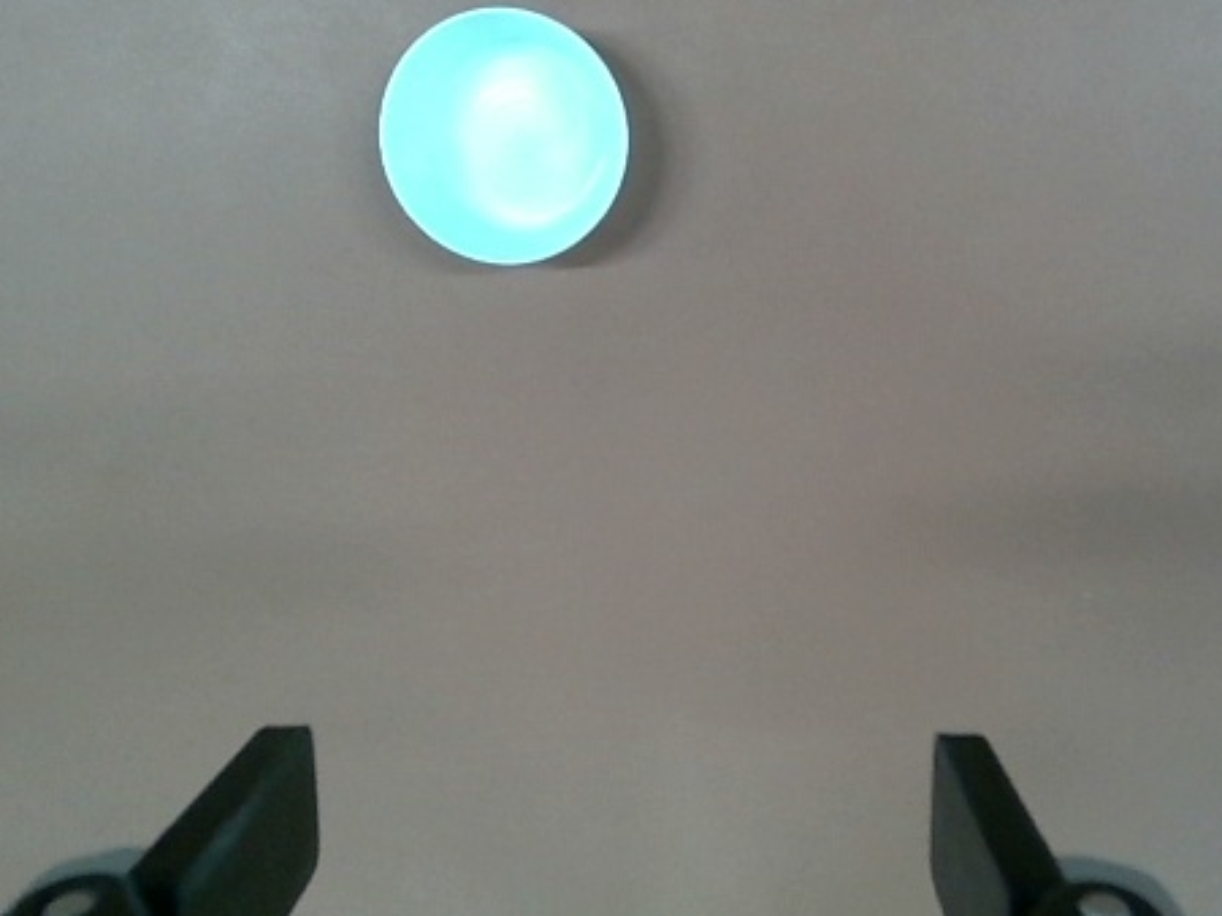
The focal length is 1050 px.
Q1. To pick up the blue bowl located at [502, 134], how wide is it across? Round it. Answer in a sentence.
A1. The breadth of the blue bowl located at [502, 134] is about 12 cm.

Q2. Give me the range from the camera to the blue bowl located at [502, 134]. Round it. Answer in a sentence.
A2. The distance between the lens and the blue bowl located at [502, 134] is 53 cm.

